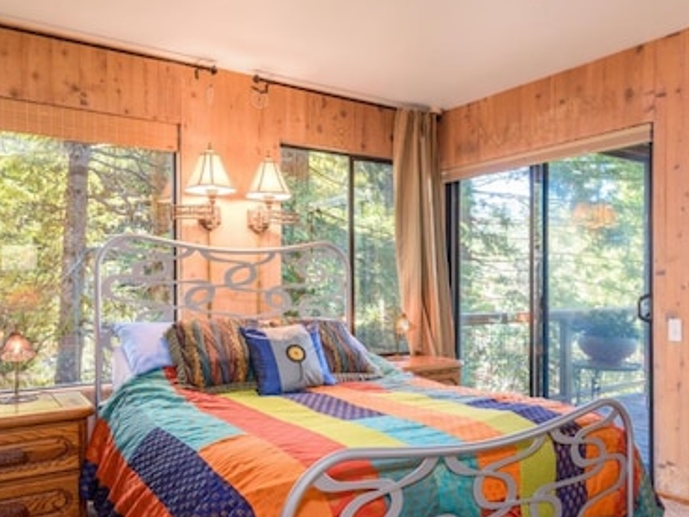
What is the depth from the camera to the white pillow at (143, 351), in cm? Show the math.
Edges: (114, 326), (171, 326)
True span across the line of sight ≈ 28.0 cm
Span in pixels = 171 - 114 = 57 px
Focal length ≈ 610 px
Depth = focal length · true span / span in pixels = 610 · 28.0 / 57 = 299.6 cm
